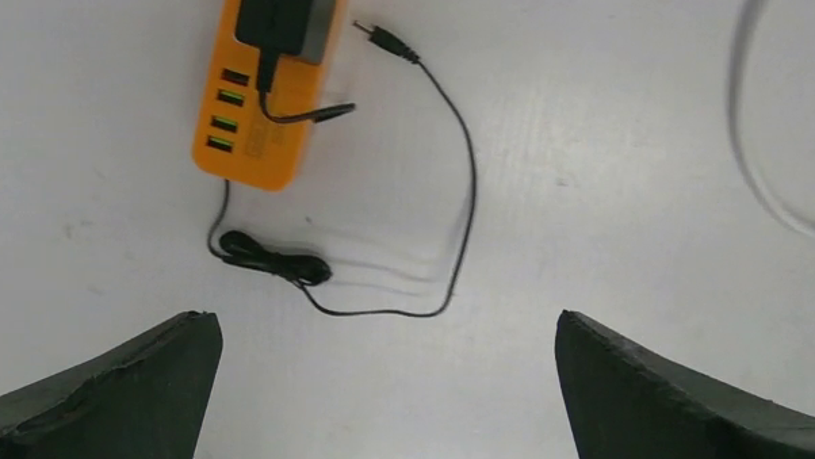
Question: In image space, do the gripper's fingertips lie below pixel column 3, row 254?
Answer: yes

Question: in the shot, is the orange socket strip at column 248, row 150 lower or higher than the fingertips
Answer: higher

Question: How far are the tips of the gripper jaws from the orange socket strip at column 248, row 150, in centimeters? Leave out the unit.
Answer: 15.5

